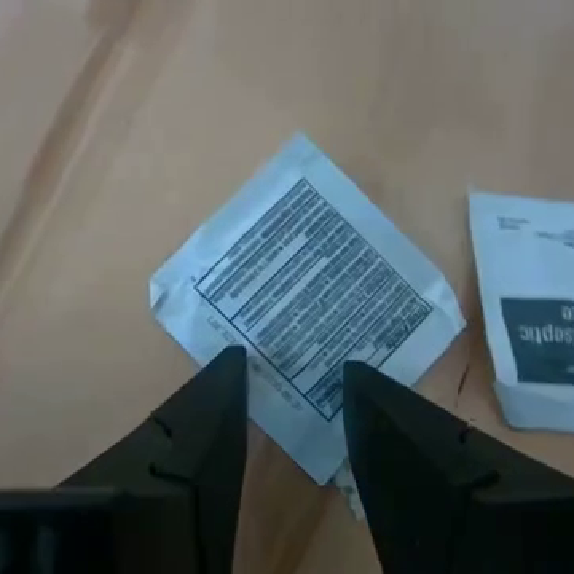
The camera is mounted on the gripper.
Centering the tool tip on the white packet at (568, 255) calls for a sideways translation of 2.7 inches right.
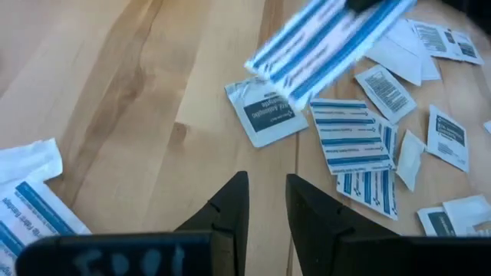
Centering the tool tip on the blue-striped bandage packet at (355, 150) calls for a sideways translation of 2.9 inches right.
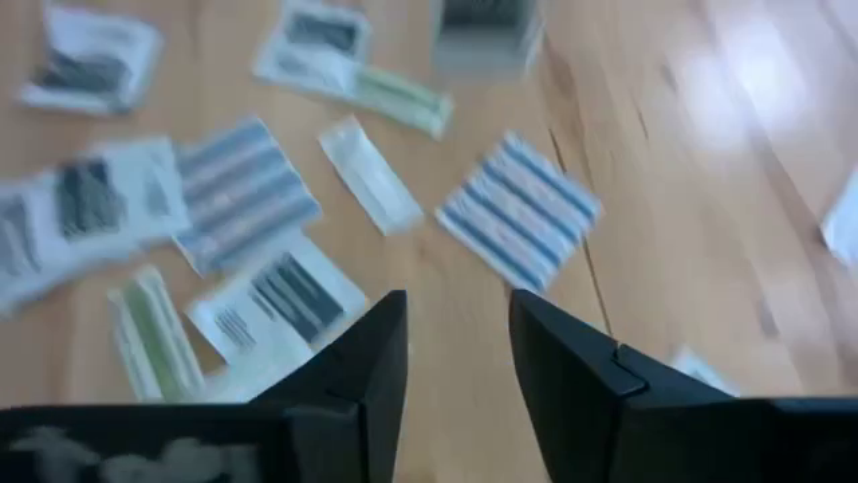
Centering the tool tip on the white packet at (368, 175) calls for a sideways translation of 1.5 inches left.
